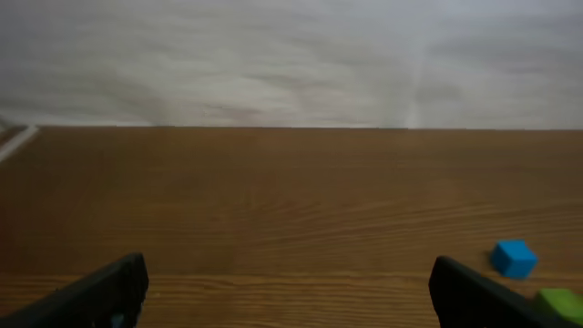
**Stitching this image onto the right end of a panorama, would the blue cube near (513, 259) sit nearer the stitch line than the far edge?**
no

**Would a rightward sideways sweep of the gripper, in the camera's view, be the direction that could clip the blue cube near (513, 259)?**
yes

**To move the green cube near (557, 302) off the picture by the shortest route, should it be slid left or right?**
right

